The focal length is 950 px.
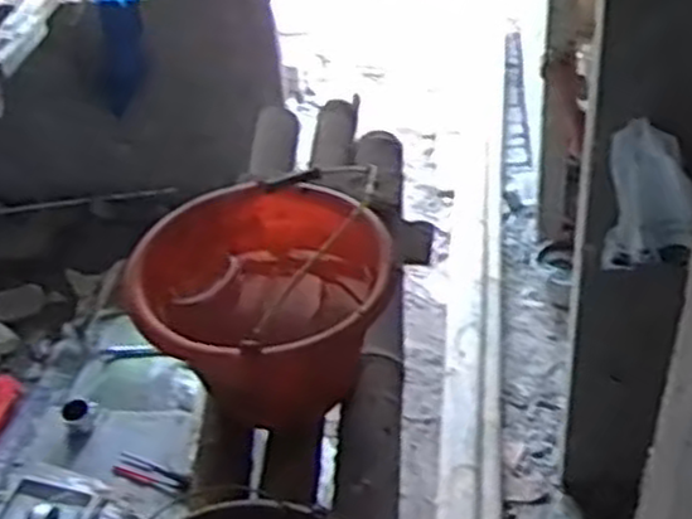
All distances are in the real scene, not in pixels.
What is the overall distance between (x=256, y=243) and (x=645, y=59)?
1.155 metres

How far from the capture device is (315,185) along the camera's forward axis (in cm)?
116.7

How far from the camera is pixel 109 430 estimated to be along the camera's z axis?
2246 millimetres

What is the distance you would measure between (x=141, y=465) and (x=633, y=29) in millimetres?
1469

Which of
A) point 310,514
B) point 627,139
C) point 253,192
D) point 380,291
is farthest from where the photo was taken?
point 627,139

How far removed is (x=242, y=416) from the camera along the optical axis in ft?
3.808

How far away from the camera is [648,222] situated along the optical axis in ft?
7.020

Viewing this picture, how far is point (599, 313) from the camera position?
2544 millimetres

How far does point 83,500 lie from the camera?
206.5 centimetres

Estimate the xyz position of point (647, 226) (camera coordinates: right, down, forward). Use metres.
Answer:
(0.686, -0.076, 2.145)

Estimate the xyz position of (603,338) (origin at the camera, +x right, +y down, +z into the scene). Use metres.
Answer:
(0.702, 0.215, 2.575)

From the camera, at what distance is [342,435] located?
1.136 m

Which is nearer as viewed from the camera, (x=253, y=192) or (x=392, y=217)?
(x=253, y=192)

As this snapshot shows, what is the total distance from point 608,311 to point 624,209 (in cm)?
42.0

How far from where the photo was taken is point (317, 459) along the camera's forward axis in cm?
117.8

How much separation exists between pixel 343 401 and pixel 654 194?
1.260 meters

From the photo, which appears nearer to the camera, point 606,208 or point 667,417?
point 667,417

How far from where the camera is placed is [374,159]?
1556 millimetres

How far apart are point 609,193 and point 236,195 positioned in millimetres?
1280

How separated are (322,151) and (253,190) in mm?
405

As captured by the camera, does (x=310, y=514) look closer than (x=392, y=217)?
Yes

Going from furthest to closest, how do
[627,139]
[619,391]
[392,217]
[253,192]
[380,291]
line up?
1. [619,391]
2. [627,139]
3. [392,217]
4. [253,192]
5. [380,291]

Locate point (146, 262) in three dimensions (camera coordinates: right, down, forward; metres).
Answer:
(-0.240, 0.004, 1.152)
